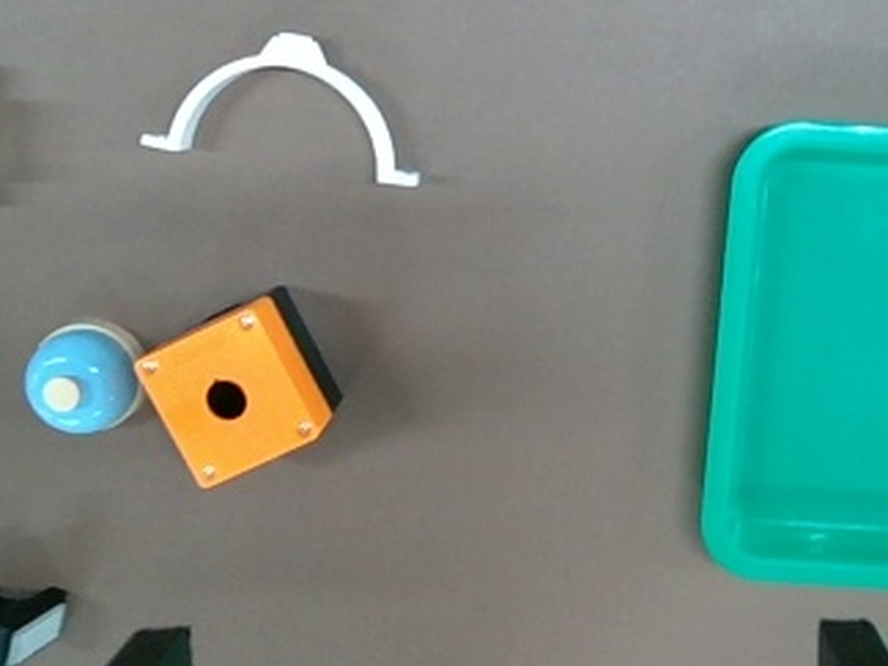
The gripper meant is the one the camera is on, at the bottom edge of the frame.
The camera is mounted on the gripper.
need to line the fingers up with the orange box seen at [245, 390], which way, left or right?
left

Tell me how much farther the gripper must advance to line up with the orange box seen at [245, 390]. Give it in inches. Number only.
15.2

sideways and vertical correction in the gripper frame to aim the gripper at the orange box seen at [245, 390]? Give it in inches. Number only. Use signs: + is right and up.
-6.2, -2.2

